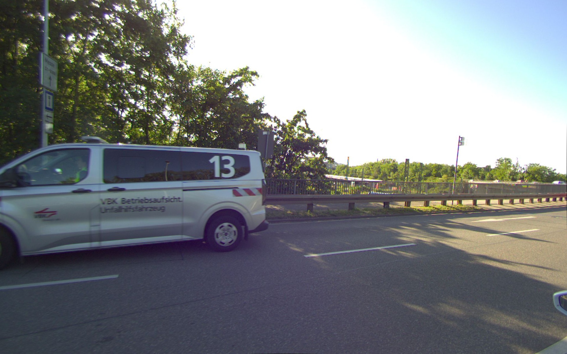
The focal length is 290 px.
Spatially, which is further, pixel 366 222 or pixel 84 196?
pixel 366 222

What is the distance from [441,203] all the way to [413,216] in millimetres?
4062

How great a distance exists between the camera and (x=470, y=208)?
14.5 metres

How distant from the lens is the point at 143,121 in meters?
13.7

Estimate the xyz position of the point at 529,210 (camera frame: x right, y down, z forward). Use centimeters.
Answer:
(1181, 148, 1410)

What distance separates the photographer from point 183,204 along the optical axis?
520 cm

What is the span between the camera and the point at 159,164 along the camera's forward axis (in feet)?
16.8

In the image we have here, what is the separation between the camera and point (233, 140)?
12.2 meters

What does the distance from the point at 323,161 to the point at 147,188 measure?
15.7m

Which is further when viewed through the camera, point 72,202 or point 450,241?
point 450,241

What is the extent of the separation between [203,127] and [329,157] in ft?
31.2

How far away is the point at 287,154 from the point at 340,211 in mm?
6935

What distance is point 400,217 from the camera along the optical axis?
417 inches

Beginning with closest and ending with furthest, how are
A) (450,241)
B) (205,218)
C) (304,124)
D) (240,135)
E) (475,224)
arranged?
(205,218) → (450,241) → (475,224) → (240,135) → (304,124)

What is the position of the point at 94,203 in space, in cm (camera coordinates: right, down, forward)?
(-304, 38, 463)

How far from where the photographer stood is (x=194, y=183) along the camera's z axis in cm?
531

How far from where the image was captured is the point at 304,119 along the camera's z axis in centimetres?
1817

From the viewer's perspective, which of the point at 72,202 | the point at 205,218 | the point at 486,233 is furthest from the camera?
the point at 486,233

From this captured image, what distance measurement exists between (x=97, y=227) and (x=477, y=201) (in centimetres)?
1832

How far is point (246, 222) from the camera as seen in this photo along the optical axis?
5.75 m

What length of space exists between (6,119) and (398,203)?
16.3 m

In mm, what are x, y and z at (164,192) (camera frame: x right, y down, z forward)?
(-2125, 218, 5077)

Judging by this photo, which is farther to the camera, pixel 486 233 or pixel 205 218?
pixel 486 233
